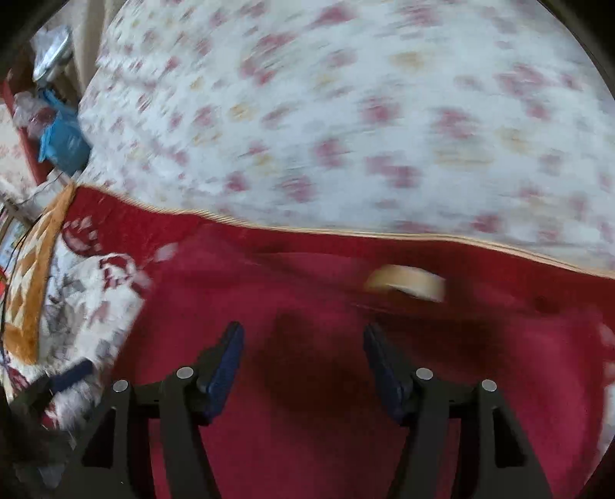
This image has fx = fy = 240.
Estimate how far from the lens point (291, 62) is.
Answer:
roughly 15.7 cm
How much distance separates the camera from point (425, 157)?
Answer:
roughly 15.6 cm
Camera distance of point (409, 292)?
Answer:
roughly 15.0 cm
